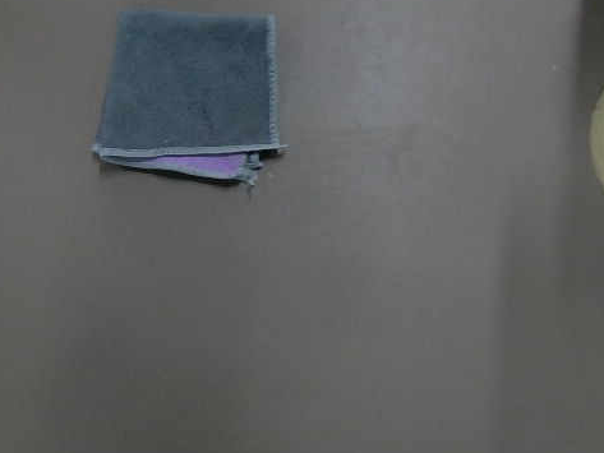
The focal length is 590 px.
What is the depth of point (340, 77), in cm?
44.5
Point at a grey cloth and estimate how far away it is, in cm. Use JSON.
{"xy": [192, 77], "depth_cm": 43.8}
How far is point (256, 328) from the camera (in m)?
0.409
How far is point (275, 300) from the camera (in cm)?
41.2
